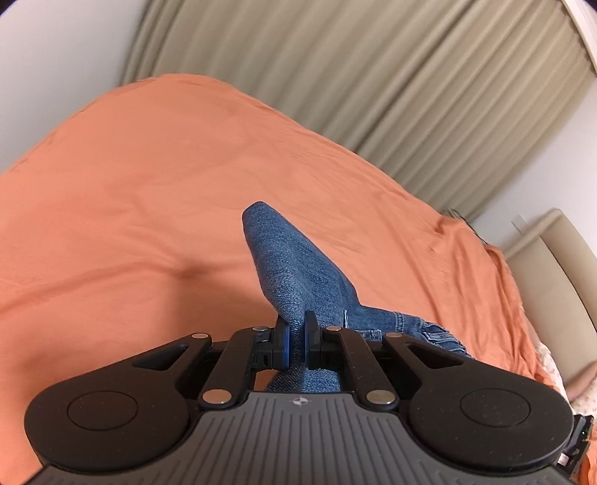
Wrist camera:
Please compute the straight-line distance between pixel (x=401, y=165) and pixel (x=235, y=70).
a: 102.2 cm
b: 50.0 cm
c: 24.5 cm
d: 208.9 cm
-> a
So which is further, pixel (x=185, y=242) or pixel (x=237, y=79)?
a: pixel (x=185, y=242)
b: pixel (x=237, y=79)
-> b
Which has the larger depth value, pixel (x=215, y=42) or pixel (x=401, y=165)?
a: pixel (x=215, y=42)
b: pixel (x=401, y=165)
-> b
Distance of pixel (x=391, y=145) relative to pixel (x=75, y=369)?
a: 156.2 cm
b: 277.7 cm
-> a
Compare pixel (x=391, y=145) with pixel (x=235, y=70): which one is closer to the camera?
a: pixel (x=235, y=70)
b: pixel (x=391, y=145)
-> a
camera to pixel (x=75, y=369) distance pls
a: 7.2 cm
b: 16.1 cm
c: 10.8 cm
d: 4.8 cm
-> b
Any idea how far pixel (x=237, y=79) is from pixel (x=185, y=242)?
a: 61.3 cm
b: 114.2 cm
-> b
